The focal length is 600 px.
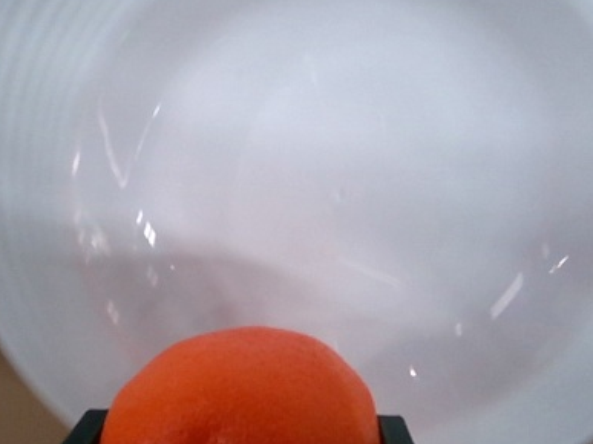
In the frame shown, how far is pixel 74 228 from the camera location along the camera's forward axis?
6.95 inches

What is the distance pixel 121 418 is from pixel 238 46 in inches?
4.04

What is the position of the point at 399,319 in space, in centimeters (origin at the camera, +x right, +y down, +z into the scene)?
(3.6, 3.4, 20.7)

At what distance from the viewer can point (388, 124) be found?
0.590 ft

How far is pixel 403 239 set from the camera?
196 mm

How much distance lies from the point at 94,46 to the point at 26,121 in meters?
0.03

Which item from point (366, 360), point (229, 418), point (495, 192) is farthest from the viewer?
point (366, 360)

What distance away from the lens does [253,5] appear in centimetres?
16.5

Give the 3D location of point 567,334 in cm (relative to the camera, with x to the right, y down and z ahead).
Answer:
(8.9, 3.7, 19.6)

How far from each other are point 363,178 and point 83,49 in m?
0.09

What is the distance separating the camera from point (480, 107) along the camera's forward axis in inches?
7.03

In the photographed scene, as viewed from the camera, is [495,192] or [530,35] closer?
[530,35]

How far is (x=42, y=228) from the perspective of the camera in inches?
6.70

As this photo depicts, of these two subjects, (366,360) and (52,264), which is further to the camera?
(366,360)

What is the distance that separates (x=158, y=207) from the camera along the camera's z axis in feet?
0.60

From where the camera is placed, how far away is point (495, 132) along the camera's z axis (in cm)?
18.2

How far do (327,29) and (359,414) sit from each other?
0.10 meters

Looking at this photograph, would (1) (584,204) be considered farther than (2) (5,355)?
No

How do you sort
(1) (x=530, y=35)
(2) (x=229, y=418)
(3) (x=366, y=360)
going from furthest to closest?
1. (3) (x=366, y=360)
2. (1) (x=530, y=35)
3. (2) (x=229, y=418)

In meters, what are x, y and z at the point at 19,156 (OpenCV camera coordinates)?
(-0.076, -0.018, 0.161)

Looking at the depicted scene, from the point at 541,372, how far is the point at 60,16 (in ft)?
0.60

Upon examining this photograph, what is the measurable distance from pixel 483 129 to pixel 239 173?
7.5 cm

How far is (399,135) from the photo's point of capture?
0.18 metres
